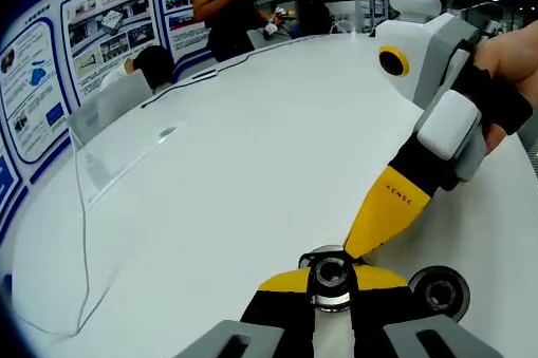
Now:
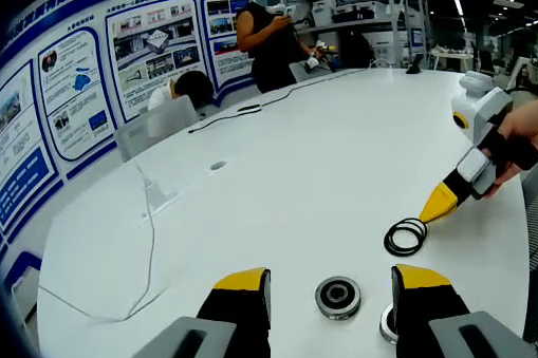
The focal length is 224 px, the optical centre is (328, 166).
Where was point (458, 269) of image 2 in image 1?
[477, 223]
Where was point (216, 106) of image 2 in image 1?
[172, 83]
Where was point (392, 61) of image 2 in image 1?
[354, 28]
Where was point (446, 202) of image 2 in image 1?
moved
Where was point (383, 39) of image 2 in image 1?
[344, 8]
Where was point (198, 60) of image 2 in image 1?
[153, 37]
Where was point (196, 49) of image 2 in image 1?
[150, 26]
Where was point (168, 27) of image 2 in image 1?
[123, 7]
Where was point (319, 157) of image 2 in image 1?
[282, 109]
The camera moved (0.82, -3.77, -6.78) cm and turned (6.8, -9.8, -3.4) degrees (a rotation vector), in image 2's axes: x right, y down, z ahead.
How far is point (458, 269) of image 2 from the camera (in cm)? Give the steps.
Match in image 1: (477, 223)
Lens distortion: too large to triangulate
Estimated depth ≈ 19.3 cm
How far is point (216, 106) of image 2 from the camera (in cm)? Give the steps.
Match in image 1: (172, 83)
Lens distortion: too large to triangulate
Estimated depth ≈ 209.4 cm
